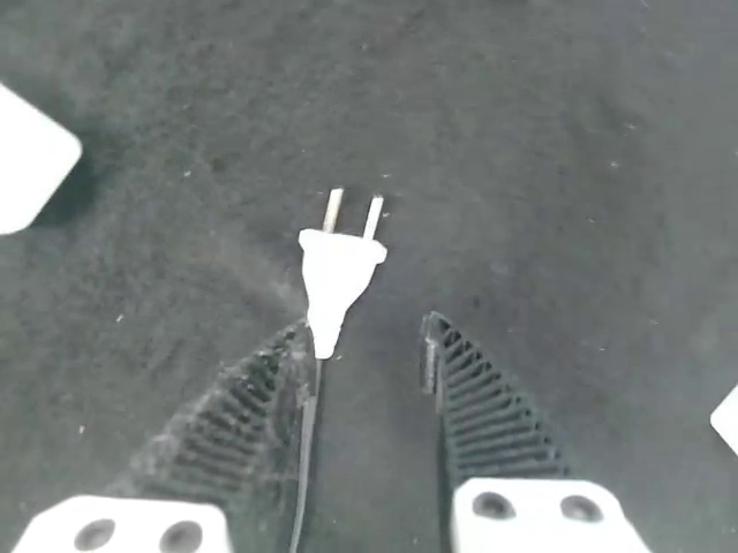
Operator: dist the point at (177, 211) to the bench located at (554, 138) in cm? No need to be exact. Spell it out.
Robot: twelve centimetres
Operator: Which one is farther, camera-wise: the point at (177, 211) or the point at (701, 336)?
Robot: the point at (701, 336)
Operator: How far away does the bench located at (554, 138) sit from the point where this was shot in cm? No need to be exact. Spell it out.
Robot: eighteen centimetres
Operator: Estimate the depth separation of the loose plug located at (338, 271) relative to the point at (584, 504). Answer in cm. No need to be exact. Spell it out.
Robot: nine centimetres
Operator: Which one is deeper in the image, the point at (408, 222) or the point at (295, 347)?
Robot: the point at (408, 222)
